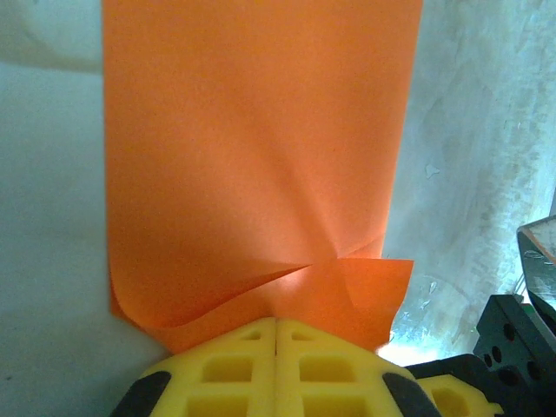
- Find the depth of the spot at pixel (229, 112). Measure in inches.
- About 2.8in.
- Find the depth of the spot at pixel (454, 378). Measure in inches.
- About 4.9in.
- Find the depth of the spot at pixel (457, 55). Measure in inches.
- About 5.7in.
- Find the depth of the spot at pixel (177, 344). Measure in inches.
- About 2.9in.
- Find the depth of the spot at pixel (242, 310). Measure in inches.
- About 3.4in.
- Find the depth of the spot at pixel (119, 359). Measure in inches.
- About 2.6in.
